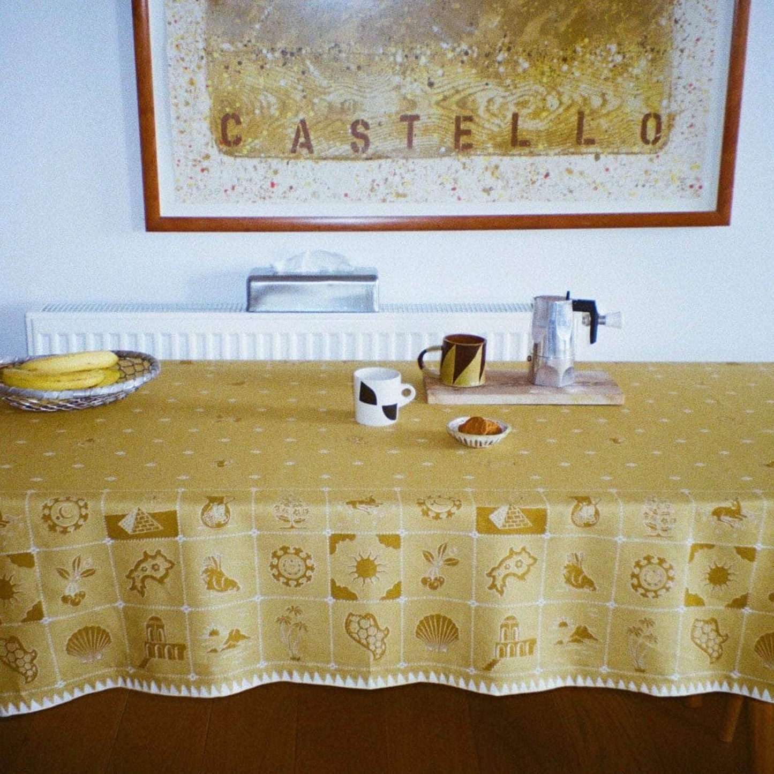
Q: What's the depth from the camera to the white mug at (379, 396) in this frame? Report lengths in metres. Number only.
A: 1.97
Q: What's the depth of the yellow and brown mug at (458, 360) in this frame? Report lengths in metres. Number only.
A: 2.13
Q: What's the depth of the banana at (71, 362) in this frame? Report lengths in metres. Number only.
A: 2.04
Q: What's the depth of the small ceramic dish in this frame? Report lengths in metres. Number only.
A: 1.88
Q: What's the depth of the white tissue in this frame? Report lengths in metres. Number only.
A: 2.75
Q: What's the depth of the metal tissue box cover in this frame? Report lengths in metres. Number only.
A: 2.70
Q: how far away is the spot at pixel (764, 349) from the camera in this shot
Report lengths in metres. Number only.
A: 2.90
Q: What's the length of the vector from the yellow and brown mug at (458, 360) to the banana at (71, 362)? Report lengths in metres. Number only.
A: 0.64
